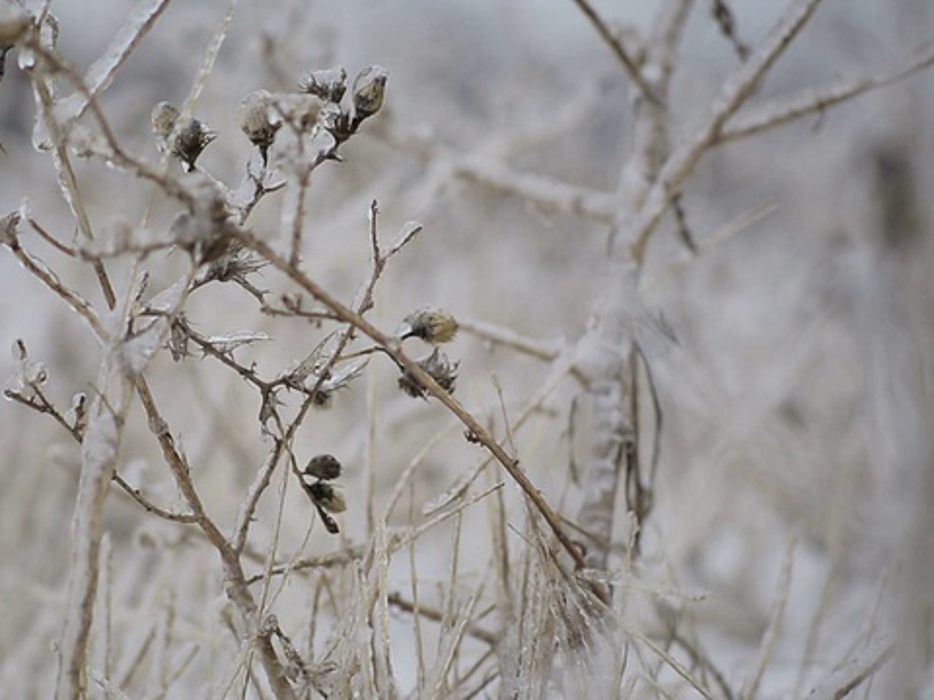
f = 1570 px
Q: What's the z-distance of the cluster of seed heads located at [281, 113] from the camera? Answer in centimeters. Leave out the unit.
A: 44.3
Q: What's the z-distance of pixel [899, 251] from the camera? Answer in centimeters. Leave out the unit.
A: 53.1
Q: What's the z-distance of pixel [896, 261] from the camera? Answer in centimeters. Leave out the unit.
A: 52.5
